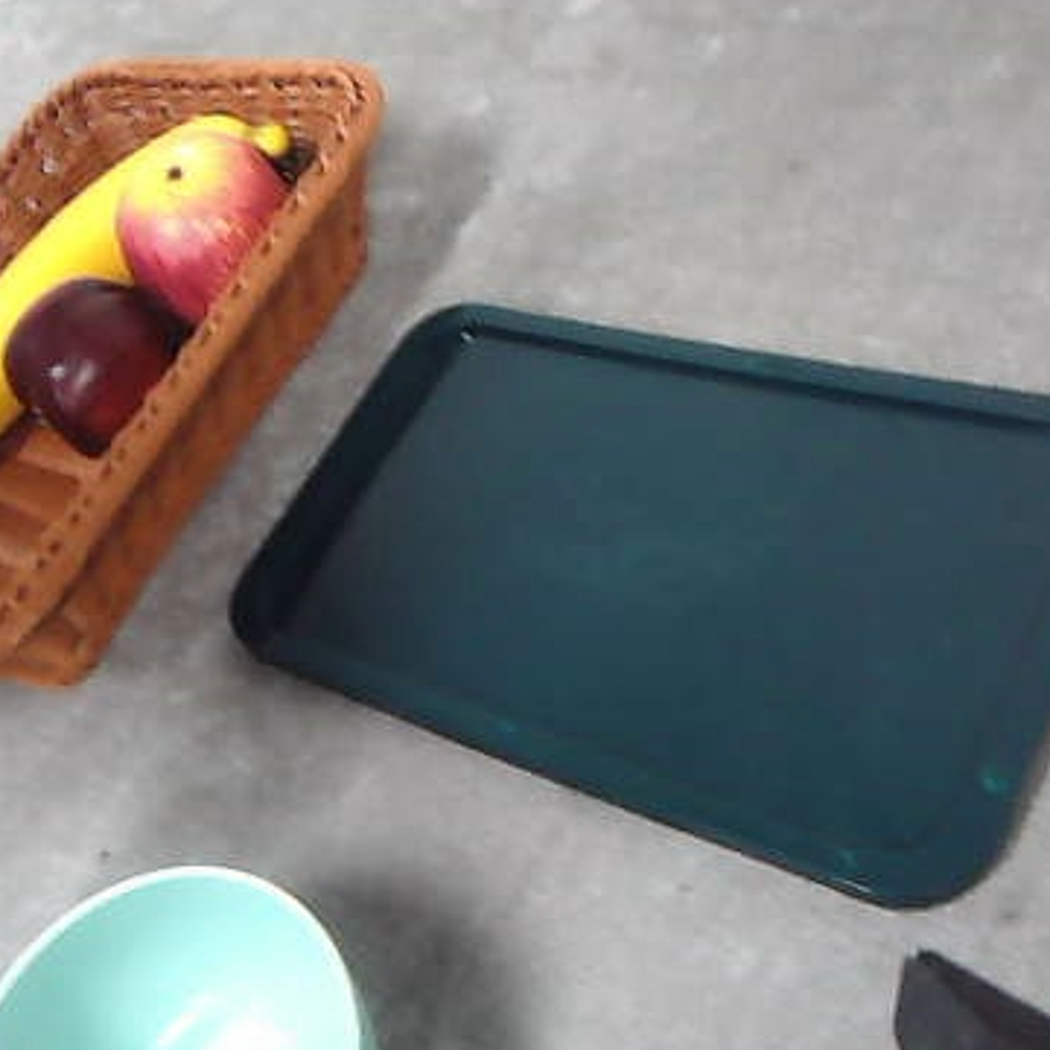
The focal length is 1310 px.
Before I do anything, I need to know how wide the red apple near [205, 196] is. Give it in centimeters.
I'd put it at 6.8 cm.
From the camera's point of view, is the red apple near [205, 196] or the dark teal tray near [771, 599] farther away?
Looks like the red apple.
